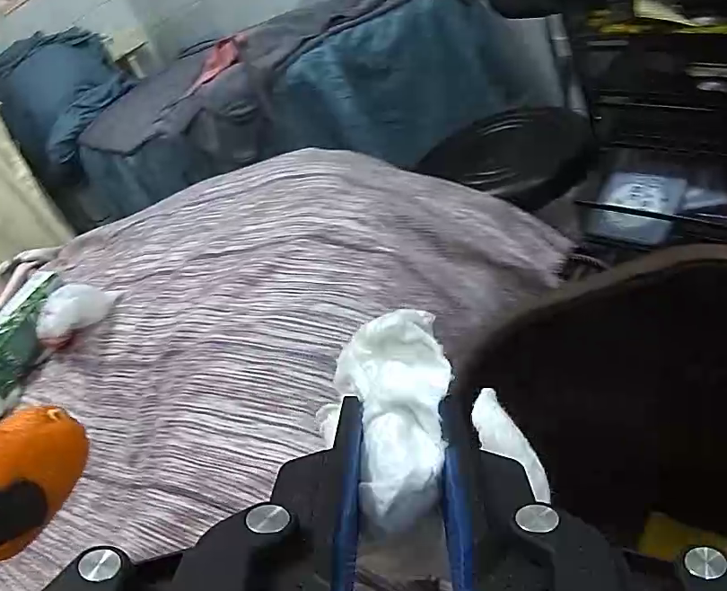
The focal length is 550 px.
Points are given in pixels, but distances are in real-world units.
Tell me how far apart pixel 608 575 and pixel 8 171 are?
1858mm

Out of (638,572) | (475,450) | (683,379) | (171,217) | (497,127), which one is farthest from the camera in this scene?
(497,127)

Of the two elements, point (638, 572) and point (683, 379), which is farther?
point (683, 379)

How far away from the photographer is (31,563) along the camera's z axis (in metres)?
0.30

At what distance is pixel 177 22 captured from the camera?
7.743ft

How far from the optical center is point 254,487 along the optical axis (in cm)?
22.1

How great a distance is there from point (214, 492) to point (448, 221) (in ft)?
0.79

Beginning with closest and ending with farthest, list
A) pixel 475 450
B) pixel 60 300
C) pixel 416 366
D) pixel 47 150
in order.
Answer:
1. pixel 475 450
2. pixel 416 366
3. pixel 60 300
4. pixel 47 150

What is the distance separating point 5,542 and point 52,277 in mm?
364

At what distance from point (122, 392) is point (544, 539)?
1.154 feet

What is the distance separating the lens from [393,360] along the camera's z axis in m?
0.13

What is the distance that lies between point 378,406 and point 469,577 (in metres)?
0.05

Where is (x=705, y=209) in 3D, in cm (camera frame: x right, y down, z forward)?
(38.9, -9.6, 53.9)

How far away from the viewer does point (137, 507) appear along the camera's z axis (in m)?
0.25

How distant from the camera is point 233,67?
894 millimetres

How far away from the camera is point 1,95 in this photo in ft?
6.91

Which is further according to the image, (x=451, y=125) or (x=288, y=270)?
(x=451, y=125)

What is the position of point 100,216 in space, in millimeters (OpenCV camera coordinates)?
(-1182, -345, 2267)

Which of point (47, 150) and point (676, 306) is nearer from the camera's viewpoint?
point (676, 306)

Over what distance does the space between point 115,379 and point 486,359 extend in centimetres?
25.8

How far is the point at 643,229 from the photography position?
564 millimetres

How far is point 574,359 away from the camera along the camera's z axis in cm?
31.1

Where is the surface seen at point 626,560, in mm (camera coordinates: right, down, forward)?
(39, 40, 70)
